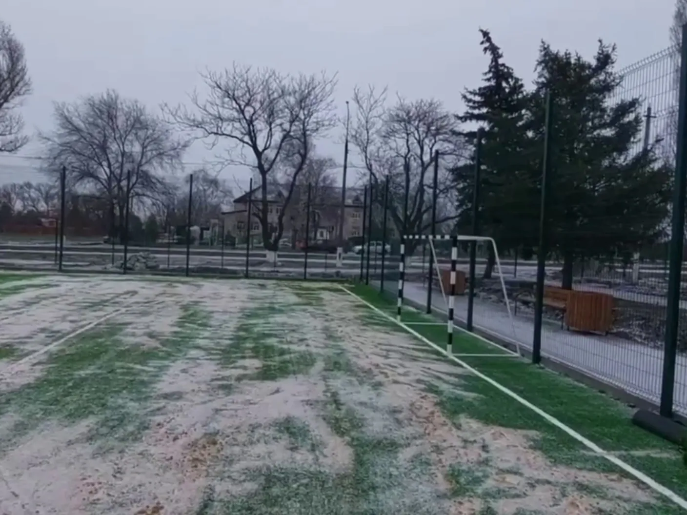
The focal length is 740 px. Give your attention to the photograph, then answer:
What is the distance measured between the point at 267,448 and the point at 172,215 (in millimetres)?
24830

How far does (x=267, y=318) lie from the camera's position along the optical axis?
1158 centimetres

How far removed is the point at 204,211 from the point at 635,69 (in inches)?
1063

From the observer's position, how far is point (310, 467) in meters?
4.14

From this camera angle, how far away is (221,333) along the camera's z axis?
961 centimetres

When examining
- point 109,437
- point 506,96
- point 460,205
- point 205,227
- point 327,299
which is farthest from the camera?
point 205,227

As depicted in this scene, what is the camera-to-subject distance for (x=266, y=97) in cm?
3492

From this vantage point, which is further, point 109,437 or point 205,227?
point 205,227

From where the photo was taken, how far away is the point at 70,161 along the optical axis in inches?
1601

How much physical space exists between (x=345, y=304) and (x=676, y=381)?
353 inches

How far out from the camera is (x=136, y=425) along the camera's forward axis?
4.86 metres

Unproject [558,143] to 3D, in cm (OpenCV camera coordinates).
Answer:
(259, -137, 900)

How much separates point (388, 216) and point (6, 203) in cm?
1763

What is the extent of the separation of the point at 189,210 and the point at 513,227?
14520 millimetres

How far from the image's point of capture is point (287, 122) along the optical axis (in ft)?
115

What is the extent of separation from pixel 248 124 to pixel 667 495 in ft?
107

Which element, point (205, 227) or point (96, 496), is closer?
point (96, 496)

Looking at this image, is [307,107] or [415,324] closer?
[415,324]

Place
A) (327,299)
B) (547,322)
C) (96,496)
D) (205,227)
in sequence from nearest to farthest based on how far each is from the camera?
(96,496), (547,322), (327,299), (205,227)

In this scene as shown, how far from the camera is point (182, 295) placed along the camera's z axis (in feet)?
50.7

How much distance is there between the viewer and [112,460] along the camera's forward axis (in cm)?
411

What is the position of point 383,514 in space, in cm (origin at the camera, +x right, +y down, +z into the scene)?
(19, 122, 350)

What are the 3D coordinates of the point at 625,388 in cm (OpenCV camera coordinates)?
(253, 118, 673)
